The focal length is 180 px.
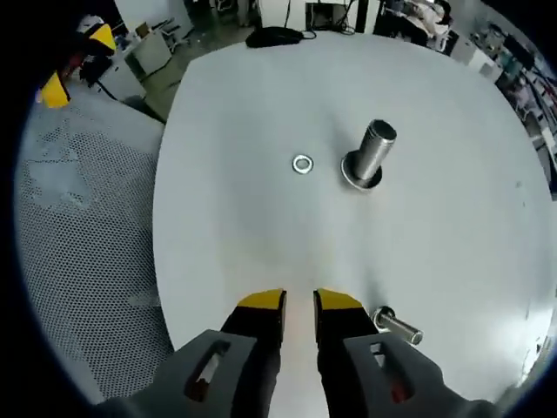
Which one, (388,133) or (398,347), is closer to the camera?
(398,347)

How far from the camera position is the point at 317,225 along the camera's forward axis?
14.6 cm

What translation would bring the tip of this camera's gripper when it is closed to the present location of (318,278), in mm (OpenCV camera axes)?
(9, -2, 6)

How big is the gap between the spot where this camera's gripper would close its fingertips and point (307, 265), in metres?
0.016

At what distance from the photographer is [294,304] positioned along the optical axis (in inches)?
5.07

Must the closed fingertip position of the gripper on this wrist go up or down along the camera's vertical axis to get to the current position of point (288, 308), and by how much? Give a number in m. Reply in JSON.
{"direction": "down", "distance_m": 0.022}

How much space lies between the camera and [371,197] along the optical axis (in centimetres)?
15.0

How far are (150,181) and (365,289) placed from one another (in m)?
0.269

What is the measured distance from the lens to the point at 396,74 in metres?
0.209

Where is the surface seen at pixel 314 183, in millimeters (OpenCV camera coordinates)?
(19, -22, 157)

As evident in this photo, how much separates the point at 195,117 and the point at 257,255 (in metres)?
0.192

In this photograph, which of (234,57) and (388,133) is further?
(234,57)

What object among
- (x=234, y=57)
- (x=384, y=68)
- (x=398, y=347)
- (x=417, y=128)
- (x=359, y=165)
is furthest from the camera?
(x=234, y=57)

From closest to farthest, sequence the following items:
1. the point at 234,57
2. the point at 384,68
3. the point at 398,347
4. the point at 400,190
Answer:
the point at 398,347 → the point at 400,190 → the point at 384,68 → the point at 234,57

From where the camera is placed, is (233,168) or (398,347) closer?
(398,347)

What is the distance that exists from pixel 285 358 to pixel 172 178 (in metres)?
0.207

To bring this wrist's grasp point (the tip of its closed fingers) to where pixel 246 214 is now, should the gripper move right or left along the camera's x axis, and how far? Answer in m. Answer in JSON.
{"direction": "left", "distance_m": 0.049}

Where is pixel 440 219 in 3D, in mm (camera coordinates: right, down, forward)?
(148, 11, 140)

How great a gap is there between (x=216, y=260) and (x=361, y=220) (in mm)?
126

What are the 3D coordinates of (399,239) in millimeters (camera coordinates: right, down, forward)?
(93, 26, 138)

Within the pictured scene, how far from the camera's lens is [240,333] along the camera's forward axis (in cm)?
6.3

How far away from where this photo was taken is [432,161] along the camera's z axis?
0.519ft

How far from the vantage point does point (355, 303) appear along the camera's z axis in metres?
0.084

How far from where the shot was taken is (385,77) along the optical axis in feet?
0.671

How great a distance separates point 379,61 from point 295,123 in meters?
0.234

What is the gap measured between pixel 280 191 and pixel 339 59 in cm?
25.3

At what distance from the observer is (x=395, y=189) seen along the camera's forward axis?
5.94 inches
